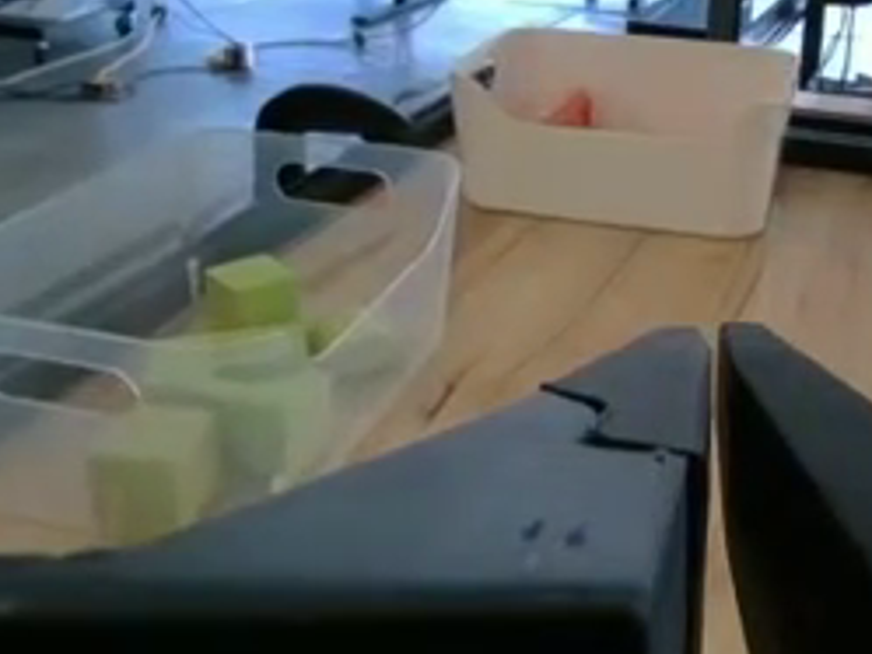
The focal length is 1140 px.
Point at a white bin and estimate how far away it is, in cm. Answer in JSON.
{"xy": [677, 155], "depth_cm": 62.3}
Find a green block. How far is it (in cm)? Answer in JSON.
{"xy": [155, 459], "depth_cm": 35.7}
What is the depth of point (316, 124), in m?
0.72
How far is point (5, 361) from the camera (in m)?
0.36
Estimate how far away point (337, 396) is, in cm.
40.5
